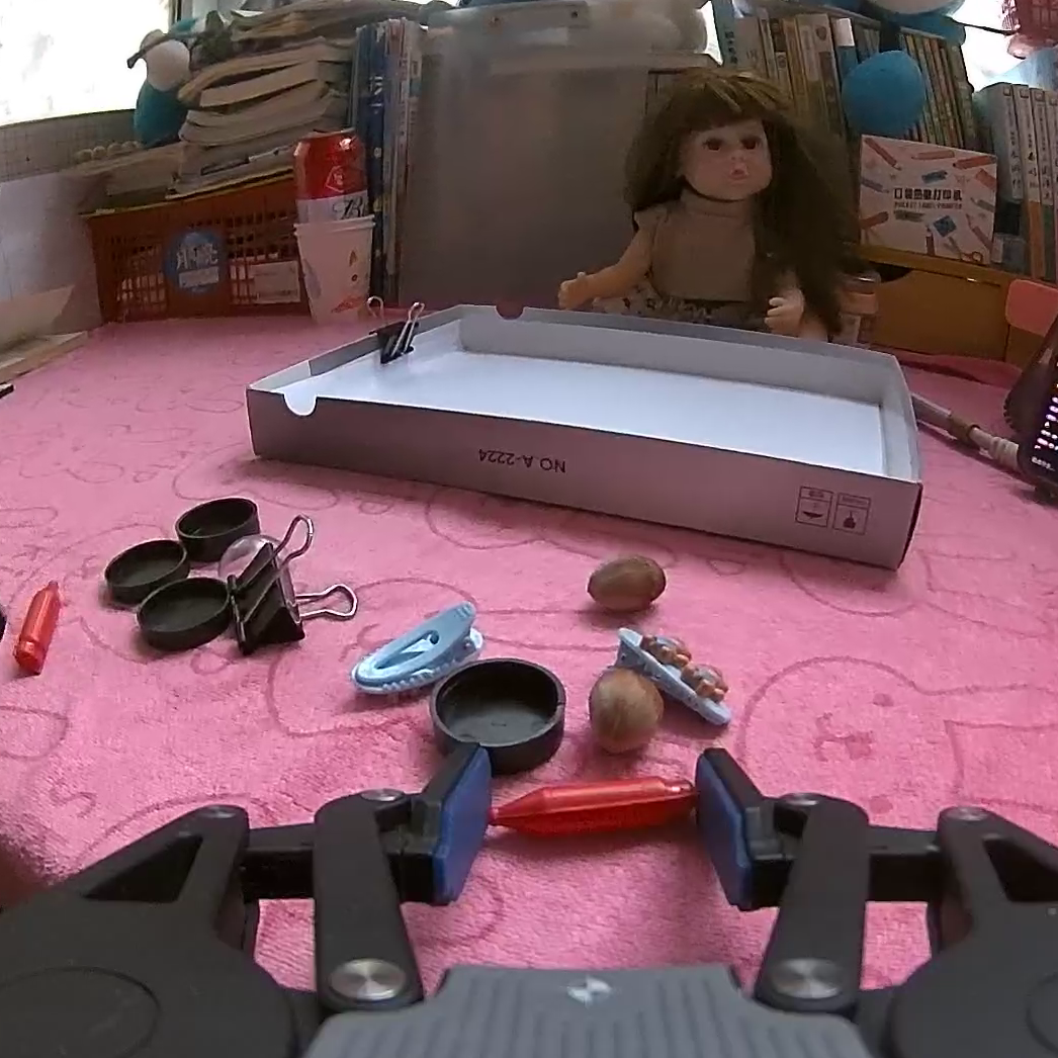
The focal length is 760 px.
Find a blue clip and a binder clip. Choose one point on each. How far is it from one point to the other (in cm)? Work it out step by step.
Blue clip: pixel (419, 646), depth ≈ 20.2 cm
Binder clip: pixel (272, 601), depth ≈ 21.2 cm
Offset in the image plane ≈ 5.0 cm
Depth offset = 21.2 − 20.2 = 1.0 cm
Distance = √(offset in the image plane² + depth offset²) = √(5.0² + 1.0²) = 5.1 cm
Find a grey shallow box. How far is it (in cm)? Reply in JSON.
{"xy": [591, 444], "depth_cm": 28.0}
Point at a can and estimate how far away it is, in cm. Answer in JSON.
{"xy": [328, 176], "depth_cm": 55.9}
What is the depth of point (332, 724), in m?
0.19
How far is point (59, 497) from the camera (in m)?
0.31
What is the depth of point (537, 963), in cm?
13.2
